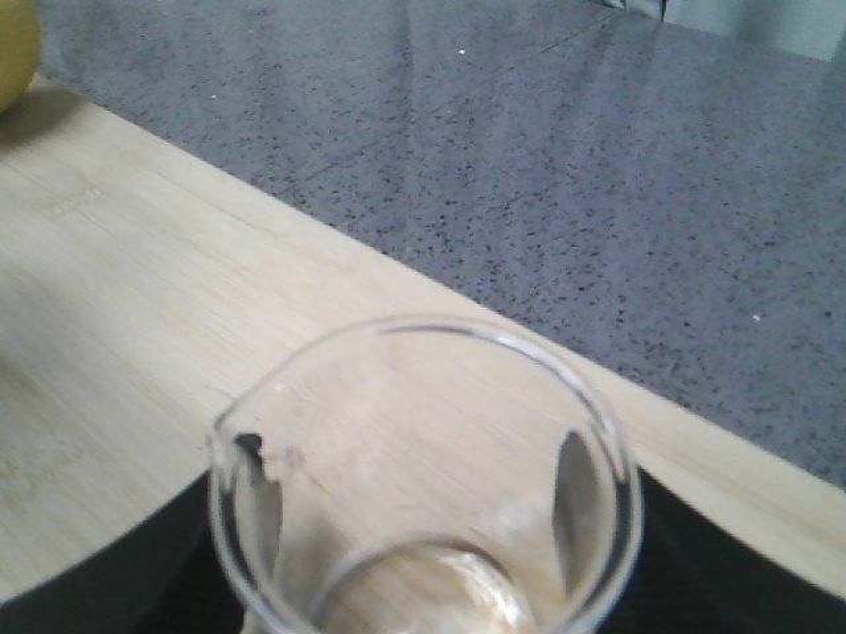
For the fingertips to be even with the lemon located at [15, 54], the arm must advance 16.8 cm.
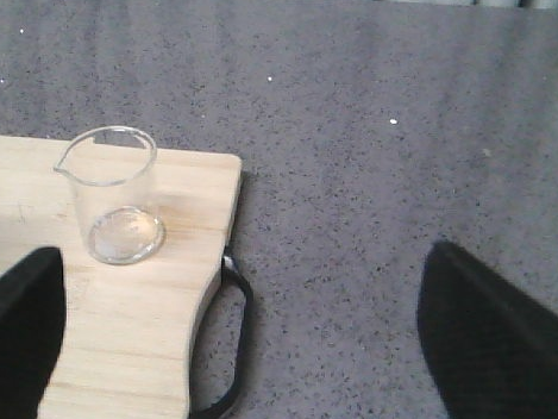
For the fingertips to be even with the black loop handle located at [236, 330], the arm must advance 15.0 cm.
